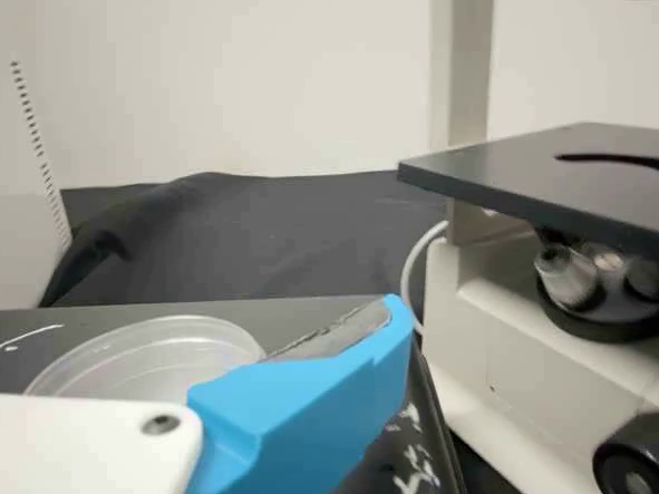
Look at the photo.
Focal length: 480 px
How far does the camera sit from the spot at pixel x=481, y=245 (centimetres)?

~31.7 cm

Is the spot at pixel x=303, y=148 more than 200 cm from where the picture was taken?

No

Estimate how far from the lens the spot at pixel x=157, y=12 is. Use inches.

~40.3 in

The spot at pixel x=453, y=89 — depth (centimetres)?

~31.5 cm

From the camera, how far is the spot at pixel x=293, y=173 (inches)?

~45.2 in

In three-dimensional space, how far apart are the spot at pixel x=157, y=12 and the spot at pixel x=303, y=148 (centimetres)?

~40.6 cm

